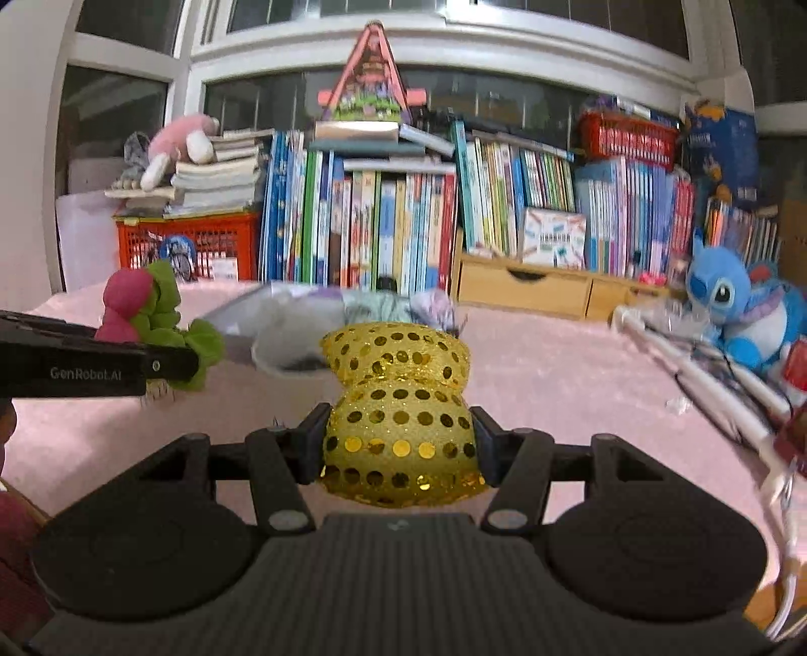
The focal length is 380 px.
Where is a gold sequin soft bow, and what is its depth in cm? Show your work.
Position in the image: (398, 404)
Edge pixels: (330, 414), (470, 413)
Span in pixels = sqrt((470 - 330)^2 + (414 - 413)^2) = 140 px
Actual span ≈ 4.7 cm
Depth = focal length * actual span / span in pixels = 380 * 4.7 / 140 = 12.8 cm
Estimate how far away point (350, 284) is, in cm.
71.6
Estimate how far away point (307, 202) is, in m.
0.654
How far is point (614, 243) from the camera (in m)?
0.602
